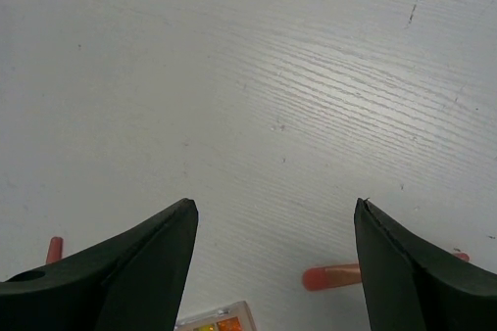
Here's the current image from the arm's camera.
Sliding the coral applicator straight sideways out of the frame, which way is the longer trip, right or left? Left
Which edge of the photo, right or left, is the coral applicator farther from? Left
